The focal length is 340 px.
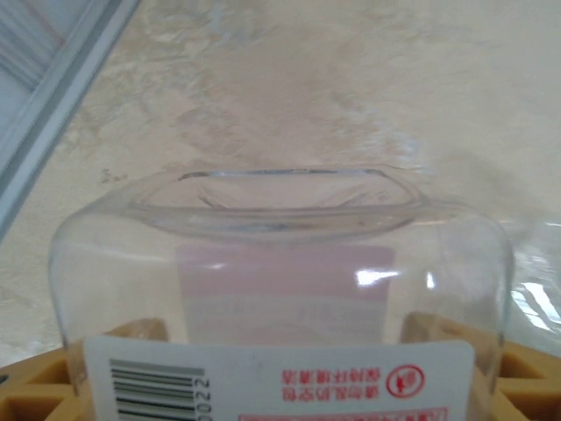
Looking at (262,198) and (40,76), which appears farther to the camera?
(40,76)

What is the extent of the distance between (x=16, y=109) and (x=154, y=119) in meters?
0.127

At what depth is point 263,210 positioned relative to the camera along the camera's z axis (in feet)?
0.656

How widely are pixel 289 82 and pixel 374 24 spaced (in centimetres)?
8.2

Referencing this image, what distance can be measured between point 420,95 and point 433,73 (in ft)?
0.070

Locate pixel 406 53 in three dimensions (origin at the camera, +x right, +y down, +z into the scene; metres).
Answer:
(0.098, -0.116, 0.256)

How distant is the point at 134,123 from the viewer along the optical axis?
0.760 ft

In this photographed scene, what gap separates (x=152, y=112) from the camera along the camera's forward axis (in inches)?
9.19

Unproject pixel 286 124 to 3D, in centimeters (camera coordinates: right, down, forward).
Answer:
(0.7, -5.9, 24.1)

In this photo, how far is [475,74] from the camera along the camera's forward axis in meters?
0.259

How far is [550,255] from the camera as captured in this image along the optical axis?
246mm

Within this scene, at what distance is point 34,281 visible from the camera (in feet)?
0.704

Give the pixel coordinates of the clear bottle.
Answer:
(280,263)

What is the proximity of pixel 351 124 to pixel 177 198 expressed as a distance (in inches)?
5.18

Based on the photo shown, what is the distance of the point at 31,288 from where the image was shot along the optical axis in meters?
0.214

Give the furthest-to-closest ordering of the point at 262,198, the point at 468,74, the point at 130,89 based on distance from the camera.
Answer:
1. the point at 468,74
2. the point at 130,89
3. the point at 262,198

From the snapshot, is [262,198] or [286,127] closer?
[262,198]

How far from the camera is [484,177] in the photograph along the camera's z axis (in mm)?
249
